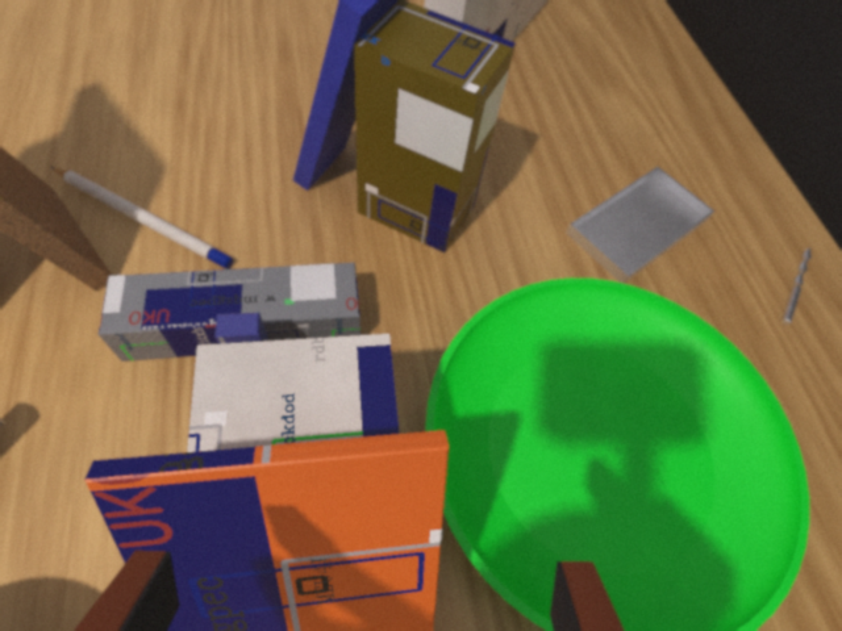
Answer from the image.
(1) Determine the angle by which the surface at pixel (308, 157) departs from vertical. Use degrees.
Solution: 0
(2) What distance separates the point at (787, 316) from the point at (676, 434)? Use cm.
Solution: 11.9
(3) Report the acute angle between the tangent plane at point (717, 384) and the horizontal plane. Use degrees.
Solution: 27
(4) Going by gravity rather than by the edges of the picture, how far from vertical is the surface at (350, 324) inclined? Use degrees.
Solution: 1
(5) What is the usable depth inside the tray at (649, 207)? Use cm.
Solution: 0.8
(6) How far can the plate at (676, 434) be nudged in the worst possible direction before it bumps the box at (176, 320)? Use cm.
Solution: 4.7
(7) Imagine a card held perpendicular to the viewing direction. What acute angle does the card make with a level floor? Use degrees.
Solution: 31
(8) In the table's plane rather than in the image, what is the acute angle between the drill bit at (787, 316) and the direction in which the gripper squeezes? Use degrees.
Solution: 59
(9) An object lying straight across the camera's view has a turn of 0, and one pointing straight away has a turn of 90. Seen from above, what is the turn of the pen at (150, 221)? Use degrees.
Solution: 29
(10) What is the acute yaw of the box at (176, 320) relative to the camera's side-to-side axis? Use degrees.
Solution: 8
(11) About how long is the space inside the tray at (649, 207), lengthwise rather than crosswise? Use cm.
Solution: 9.1
